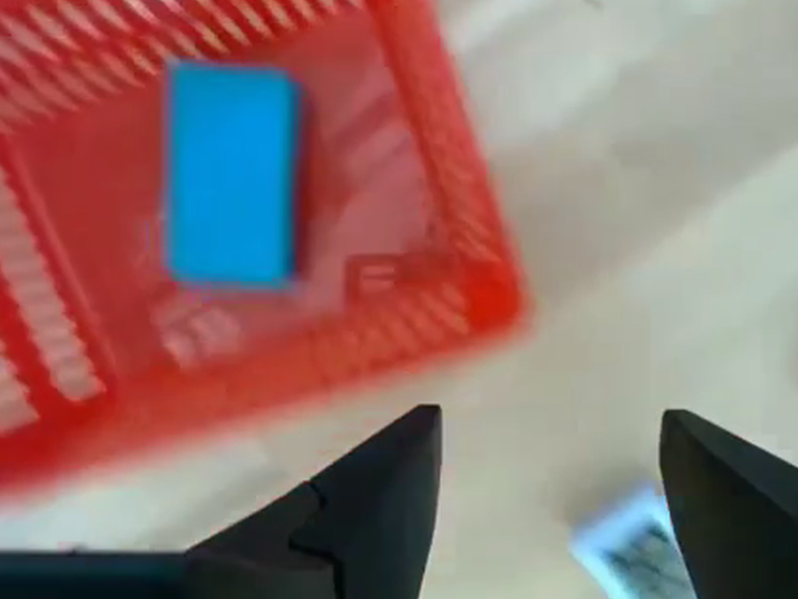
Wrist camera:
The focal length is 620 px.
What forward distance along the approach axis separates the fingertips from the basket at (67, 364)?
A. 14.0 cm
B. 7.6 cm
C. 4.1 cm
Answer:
B.
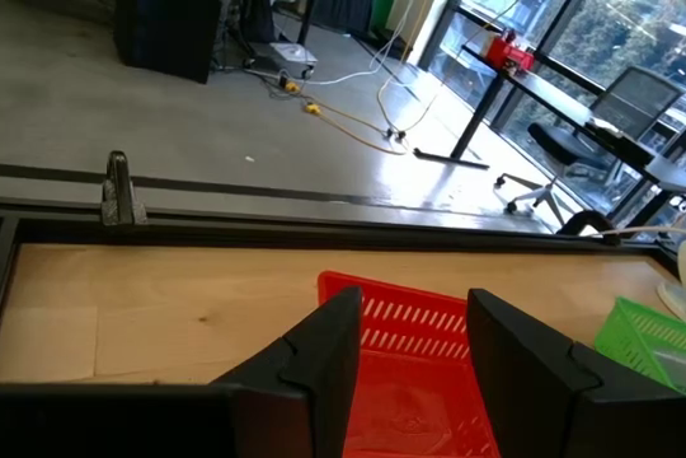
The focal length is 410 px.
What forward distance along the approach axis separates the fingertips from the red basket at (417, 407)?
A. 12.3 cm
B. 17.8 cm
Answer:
A.
